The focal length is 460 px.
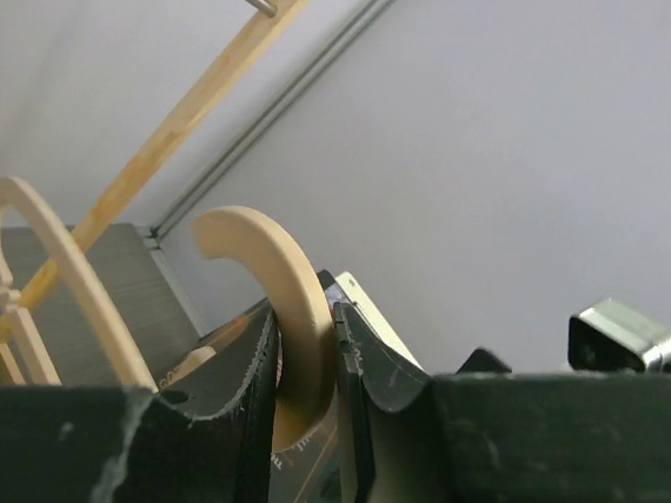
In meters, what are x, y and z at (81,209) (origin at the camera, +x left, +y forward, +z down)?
(0.455, 0.808, -0.076)

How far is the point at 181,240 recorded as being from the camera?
3.243 feet

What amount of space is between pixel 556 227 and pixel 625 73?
238mm

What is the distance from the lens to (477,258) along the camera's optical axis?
770mm

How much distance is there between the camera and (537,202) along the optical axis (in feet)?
2.392

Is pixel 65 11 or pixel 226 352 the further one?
pixel 65 11

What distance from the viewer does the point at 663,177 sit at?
66.3cm

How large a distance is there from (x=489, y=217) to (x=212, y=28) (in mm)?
508

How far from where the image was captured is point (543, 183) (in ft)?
2.377

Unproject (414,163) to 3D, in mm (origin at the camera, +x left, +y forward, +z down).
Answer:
(-136, 801, -152)

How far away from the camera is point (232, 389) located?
7.9 cm

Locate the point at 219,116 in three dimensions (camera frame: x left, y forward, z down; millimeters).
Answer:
(208, 820, -242)

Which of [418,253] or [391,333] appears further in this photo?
[418,253]

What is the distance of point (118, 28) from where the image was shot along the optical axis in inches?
21.61

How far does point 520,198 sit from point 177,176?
63.3 centimetres

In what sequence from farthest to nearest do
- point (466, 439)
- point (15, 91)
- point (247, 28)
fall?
1. point (15, 91)
2. point (247, 28)
3. point (466, 439)

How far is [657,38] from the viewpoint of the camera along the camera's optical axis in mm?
656

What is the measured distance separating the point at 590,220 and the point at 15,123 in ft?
2.660

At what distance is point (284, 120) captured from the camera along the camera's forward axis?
0.890 metres

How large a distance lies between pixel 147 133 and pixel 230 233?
0.686 m

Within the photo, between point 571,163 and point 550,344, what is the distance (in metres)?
0.282

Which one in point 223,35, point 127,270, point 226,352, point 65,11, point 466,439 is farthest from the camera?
point 127,270

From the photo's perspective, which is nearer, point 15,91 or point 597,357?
point 597,357
